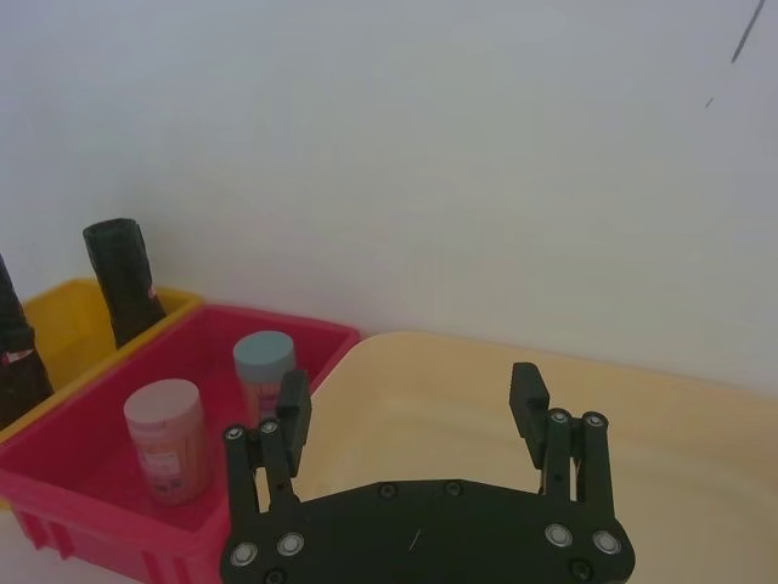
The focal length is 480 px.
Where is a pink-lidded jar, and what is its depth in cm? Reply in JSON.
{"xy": [163, 413], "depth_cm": 32.4}
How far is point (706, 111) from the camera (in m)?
0.300
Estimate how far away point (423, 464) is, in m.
0.391
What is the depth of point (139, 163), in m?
0.469
